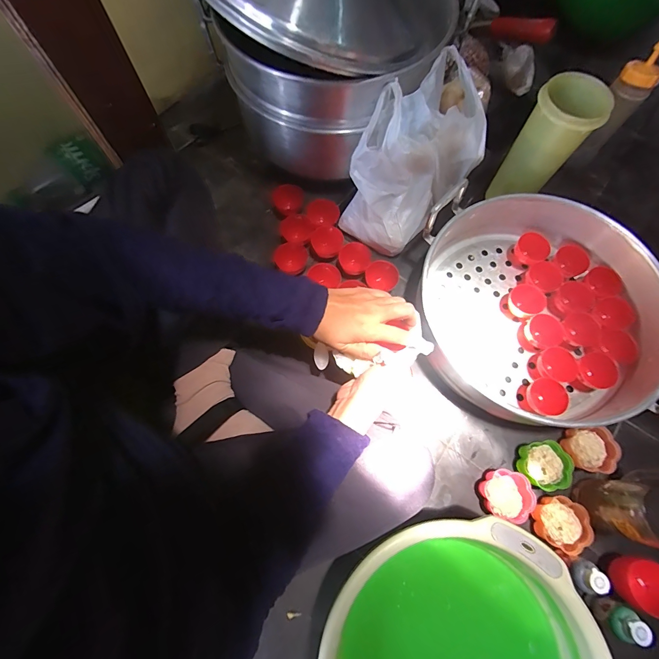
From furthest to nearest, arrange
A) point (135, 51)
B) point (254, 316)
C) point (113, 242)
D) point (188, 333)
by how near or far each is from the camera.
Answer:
point (135, 51)
point (188, 333)
point (254, 316)
point (113, 242)

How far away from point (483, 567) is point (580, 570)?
11.3cm

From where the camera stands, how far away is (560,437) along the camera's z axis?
52.7 centimetres

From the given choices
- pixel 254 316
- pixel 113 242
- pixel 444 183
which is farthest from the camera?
pixel 444 183

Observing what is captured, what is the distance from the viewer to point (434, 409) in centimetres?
54.3

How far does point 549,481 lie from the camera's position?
488mm

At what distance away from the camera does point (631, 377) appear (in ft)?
1.685

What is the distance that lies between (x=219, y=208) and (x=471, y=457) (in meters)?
0.618

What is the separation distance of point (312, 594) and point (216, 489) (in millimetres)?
251

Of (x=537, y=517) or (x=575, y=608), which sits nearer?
(x=575, y=608)

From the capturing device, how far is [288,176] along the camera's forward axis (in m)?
0.644

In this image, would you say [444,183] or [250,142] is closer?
[444,183]

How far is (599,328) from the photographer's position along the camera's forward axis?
0.557 m

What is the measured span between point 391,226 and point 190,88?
530mm

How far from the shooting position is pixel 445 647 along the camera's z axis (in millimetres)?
460

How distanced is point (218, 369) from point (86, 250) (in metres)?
0.239

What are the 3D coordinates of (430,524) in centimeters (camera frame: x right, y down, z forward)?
(11.8, 22.7, 39.8)

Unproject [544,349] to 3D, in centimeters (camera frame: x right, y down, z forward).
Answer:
(34.7, 3.3, 55.3)

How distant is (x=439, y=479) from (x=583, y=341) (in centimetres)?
33.2

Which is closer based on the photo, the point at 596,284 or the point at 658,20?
the point at 596,284

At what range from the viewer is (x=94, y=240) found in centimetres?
29.2

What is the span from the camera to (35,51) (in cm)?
39.8

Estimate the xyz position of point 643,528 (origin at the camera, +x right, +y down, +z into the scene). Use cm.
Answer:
(37.8, 24.0, 41.3)
